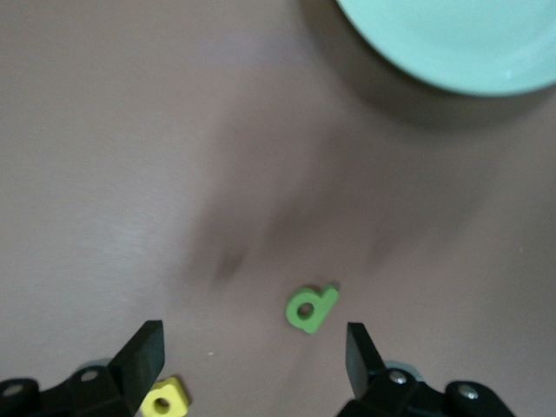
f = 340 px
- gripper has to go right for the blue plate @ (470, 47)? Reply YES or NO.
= YES.
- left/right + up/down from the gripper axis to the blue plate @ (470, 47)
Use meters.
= 0.119 right, 0.148 up
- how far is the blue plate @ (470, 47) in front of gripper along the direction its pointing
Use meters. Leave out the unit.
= 0.041
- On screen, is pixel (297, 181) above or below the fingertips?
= Above.
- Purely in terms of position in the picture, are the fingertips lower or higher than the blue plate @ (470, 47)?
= Lower.
